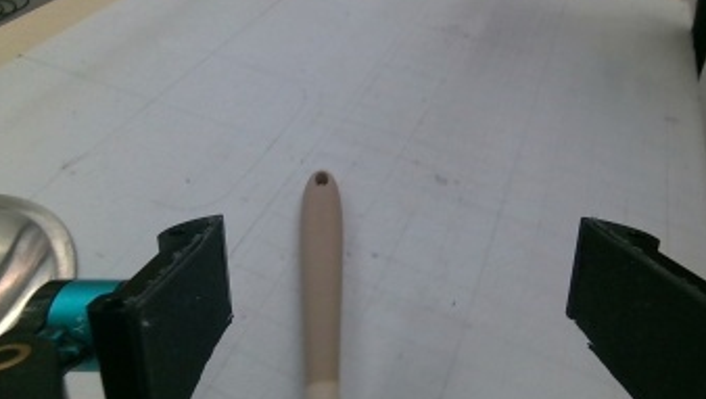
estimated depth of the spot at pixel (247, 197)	27.1 centimetres
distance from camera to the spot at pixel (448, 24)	42.8 centimetres
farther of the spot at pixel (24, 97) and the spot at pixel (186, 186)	the spot at pixel (24, 97)
